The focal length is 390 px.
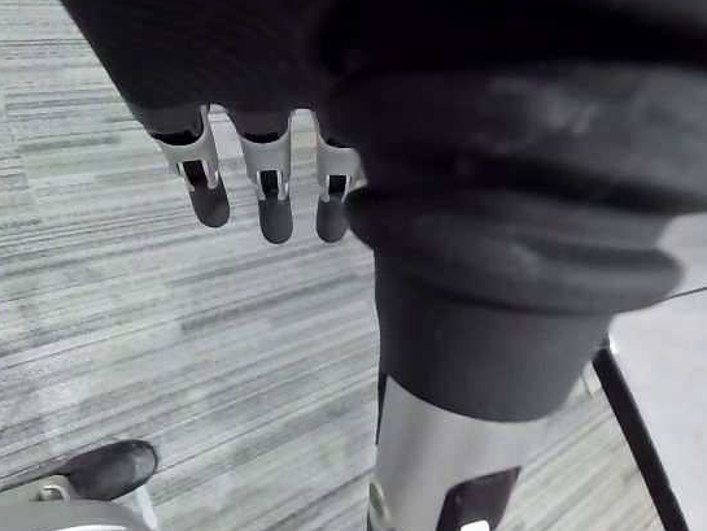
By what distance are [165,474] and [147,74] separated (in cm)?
59.3

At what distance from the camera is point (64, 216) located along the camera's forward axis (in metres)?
0.571

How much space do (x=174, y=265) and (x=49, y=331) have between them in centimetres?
18.0

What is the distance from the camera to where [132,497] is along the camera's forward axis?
1.627 ft

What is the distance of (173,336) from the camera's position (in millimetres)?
576

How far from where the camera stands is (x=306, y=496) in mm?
581

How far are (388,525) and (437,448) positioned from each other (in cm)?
2.6

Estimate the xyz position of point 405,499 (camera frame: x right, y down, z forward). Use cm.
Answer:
(1.0, 4.4, 7.2)

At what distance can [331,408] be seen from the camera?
637mm

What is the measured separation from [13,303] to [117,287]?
0.397ft

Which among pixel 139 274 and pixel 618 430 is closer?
pixel 139 274

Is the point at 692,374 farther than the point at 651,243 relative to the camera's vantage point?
Yes

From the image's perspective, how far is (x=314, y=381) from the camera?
0.640m

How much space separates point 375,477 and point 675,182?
71 mm

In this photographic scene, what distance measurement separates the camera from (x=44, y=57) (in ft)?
2.069

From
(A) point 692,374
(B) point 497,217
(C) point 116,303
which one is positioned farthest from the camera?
(A) point 692,374

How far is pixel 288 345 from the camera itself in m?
0.641

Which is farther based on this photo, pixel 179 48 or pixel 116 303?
pixel 116 303

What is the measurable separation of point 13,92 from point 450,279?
79.6 centimetres

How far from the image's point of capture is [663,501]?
885 millimetres

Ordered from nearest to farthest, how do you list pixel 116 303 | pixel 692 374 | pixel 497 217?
pixel 497 217 → pixel 116 303 → pixel 692 374

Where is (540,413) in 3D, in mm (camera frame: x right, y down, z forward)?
(30, 24, 62)

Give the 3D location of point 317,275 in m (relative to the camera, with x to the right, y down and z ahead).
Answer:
(-0.066, 0.019, 0.705)
